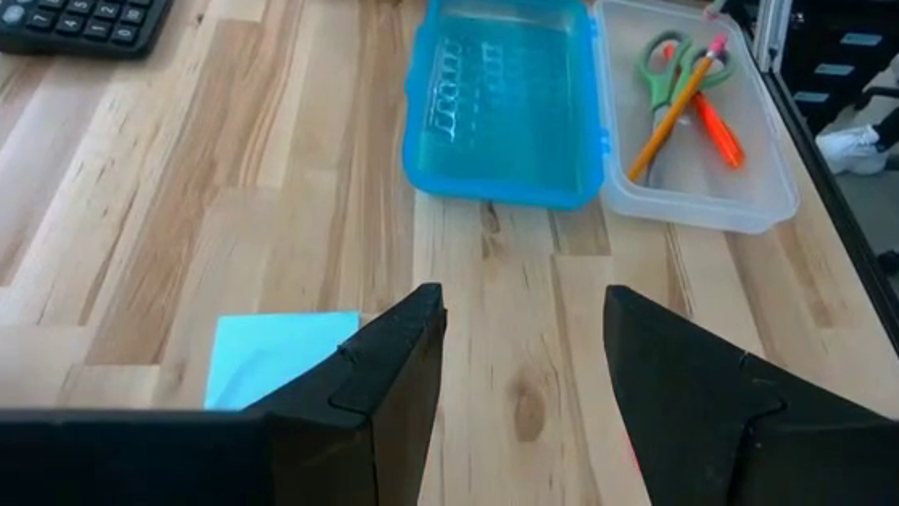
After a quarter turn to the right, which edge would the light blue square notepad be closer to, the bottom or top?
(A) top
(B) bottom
A
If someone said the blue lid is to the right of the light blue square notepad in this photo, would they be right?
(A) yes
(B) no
A
